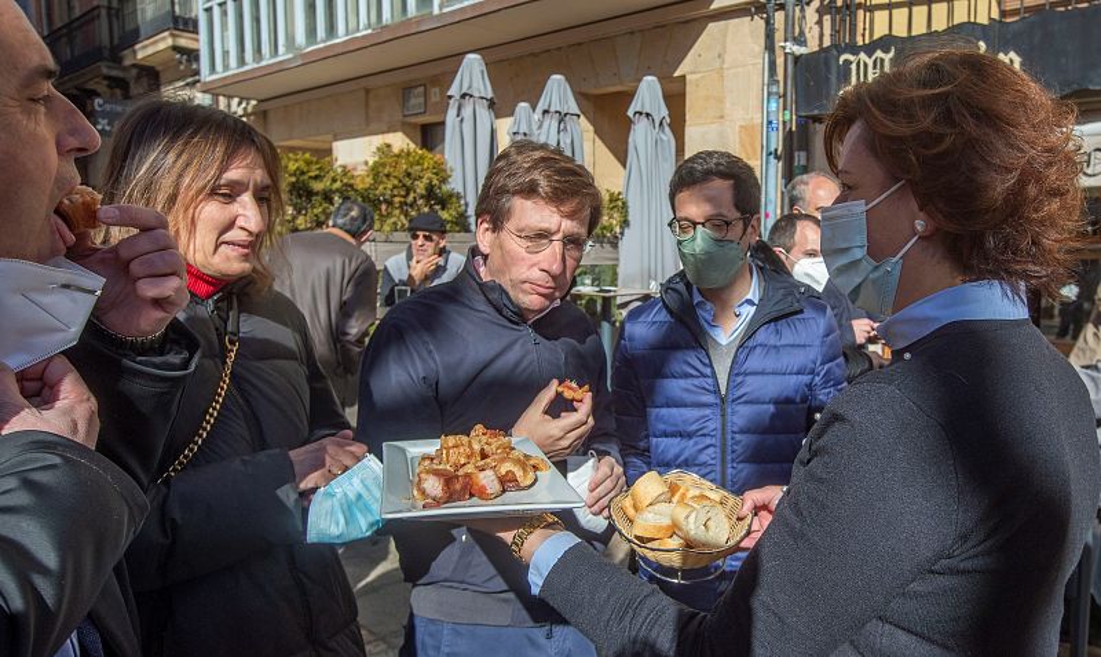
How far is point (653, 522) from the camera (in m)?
1.877
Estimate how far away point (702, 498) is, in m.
1.992
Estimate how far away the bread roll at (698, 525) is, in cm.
181.8
